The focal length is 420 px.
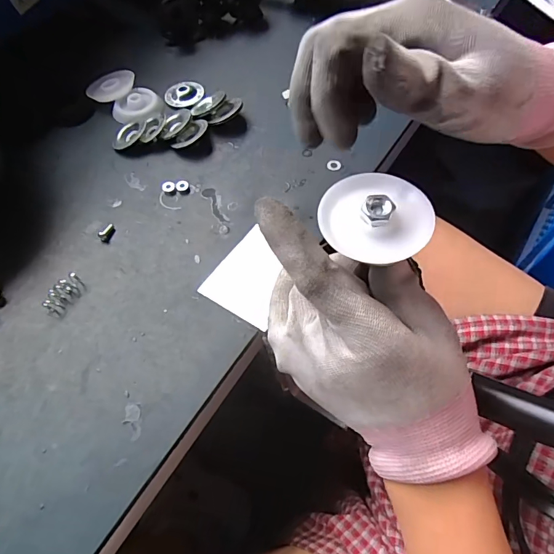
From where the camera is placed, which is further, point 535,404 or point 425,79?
point 535,404

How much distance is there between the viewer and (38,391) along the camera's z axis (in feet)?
0.887

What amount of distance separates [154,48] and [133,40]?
3.5 cm

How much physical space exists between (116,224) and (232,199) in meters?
0.096

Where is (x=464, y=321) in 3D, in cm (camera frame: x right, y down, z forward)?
(16.7, 4.0, 37.2)

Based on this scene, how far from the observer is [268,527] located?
0.624m

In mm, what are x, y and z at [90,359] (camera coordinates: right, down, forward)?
(-125, 55, 280)

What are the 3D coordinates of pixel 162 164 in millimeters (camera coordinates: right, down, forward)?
(-102, -100, 371)

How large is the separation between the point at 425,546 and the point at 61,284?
10.83 inches

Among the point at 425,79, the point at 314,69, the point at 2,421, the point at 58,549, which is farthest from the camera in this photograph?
the point at 2,421

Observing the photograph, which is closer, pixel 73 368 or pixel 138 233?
pixel 73 368

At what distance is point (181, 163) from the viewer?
37.3cm

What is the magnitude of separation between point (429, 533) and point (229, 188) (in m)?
0.274

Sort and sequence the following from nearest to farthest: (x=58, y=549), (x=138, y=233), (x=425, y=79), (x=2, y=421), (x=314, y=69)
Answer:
1. (x=425, y=79)
2. (x=314, y=69)
3. (x=58, y=549)
4. (x=2, y=421)
5. (x=138, y=233)

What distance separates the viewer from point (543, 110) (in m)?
0.191

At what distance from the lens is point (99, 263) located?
0.320 metres

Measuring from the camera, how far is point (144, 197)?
0.352 m

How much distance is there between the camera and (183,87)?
413mm

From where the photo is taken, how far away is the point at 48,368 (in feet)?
0.912

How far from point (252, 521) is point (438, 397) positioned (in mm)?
544

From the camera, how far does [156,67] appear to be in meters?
0.450

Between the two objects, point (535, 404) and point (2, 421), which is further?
point (2, 421)

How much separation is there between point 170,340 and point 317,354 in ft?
0.415
